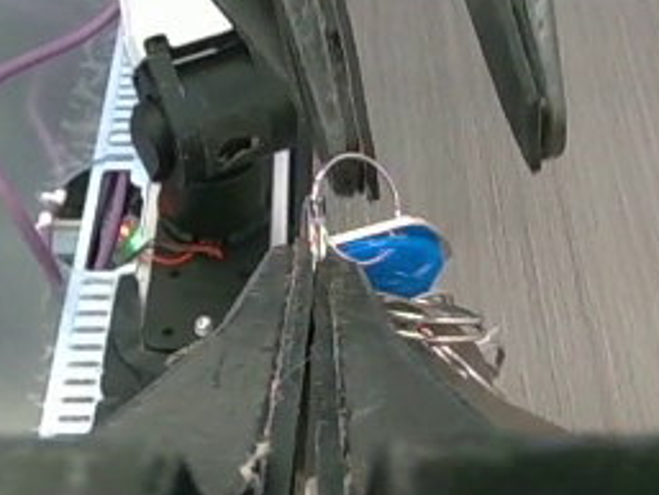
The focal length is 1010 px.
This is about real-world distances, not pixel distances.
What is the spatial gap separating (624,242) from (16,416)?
369 mm

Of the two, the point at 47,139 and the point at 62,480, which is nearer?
the point at 62,480

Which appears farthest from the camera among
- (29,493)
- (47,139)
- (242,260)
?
(47,139)

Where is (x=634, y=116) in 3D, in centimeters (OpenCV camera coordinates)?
(21.1, -9.1, 68.8)

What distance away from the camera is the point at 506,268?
608 millimetres

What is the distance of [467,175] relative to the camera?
25.67 inches

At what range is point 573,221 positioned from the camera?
24.86 inches

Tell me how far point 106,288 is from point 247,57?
17.2 centimetres

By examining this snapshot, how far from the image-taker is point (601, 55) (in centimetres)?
72.6

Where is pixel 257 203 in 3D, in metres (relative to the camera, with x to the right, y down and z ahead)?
(-0.042, -0.026, 0.585)

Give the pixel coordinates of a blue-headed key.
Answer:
(398, 244)

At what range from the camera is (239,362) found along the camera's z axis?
4.04 inches

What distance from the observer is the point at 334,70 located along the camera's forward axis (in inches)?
6.76

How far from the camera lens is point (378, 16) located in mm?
747

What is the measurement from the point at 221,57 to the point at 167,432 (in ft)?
1.435

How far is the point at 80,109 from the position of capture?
0.678 metres

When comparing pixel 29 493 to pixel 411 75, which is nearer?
pixel 29 493

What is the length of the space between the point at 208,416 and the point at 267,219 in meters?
0.522
